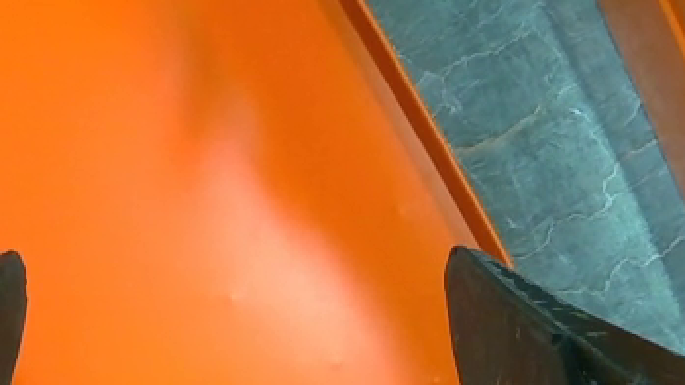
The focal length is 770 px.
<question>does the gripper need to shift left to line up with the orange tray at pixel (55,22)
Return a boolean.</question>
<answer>true</answer>
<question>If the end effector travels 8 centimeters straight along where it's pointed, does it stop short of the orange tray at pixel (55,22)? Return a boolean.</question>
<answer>true</answer>
